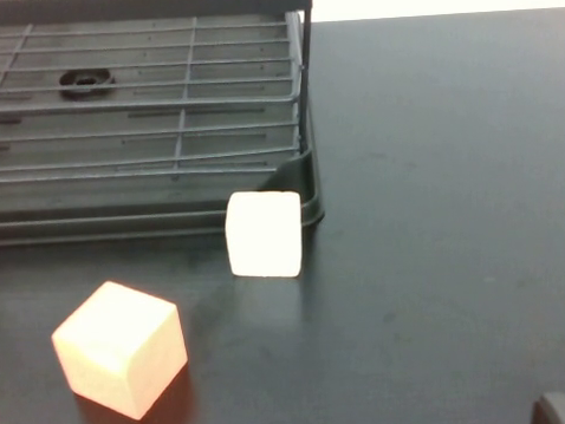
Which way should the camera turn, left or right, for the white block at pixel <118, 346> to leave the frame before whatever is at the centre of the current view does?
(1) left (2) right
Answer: (2) right
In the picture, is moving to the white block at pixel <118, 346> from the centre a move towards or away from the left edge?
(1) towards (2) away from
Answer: (1) towards
